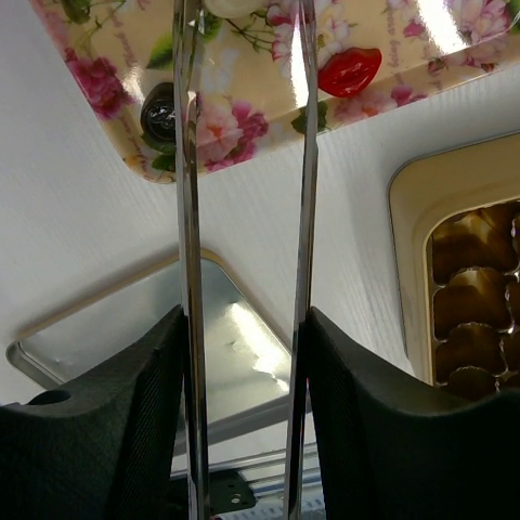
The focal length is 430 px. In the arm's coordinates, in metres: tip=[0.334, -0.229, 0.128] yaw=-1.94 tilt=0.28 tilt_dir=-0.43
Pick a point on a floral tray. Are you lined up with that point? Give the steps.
Floral tray: pixel (438, 43)
Going straight down, the gripper lands at: (243, 183)
Error right in the image ≈ 0.093 m
Error up in the image ≈ 0.072 m
Image right, in the arm's axes = (cos(yaw), sin(yaw)) = (cos(-1.94), sin(-1.94)) = (-0.361, -0.933)
Image up, in the arm's axes = (-sin(yaw), cos(yaw)) = (0.933, -0.361)
Move = error right × image right + error up × image up = 0.093 × (-0.361, -0.933) + 0.072 × (0.933, -0.361) = (0.034, -0.113) m
Target = tip + move = (0.334, -0.229) + (0.034, -0.113) = (0.368, -0.342) m
Distance to move = √(0.034² + (-0.113)²) = 0.118 m
Lined up (within 0.02 m)? 0.118 ≥ 0.02, so no
